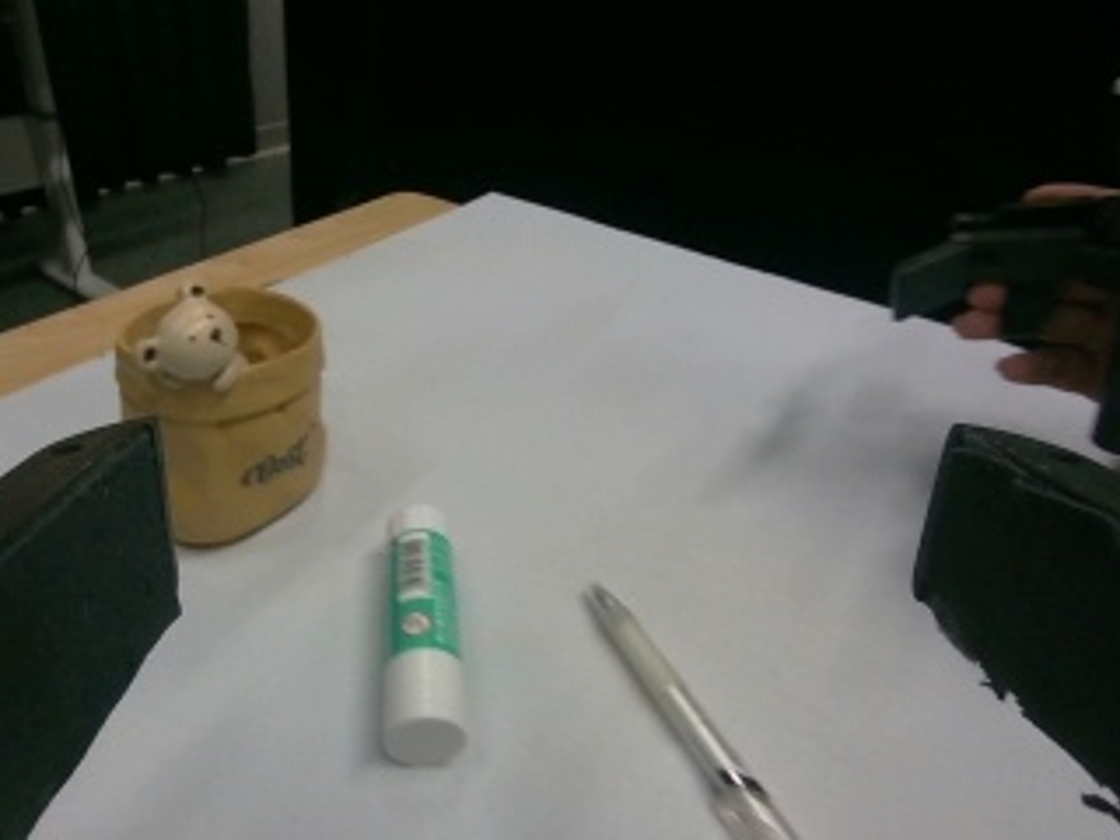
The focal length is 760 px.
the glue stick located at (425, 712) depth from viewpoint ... 22.3 cm
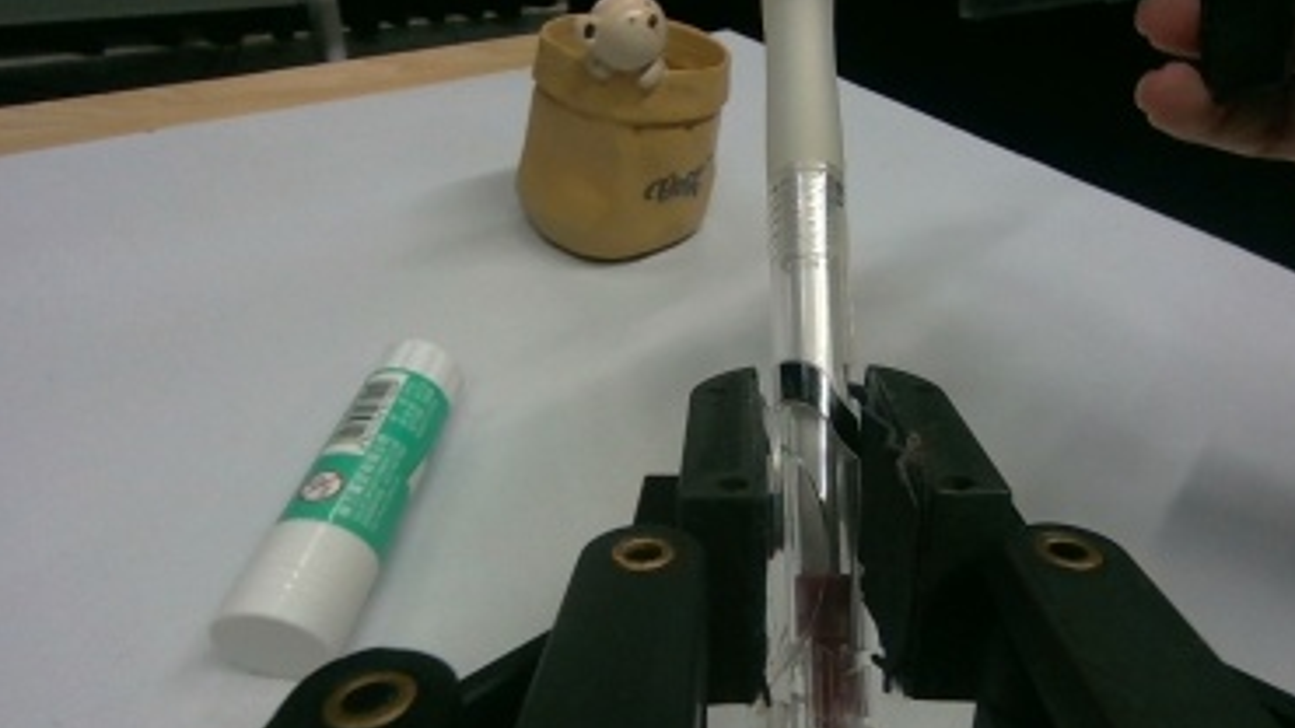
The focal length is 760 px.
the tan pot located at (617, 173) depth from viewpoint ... 28.7 cm
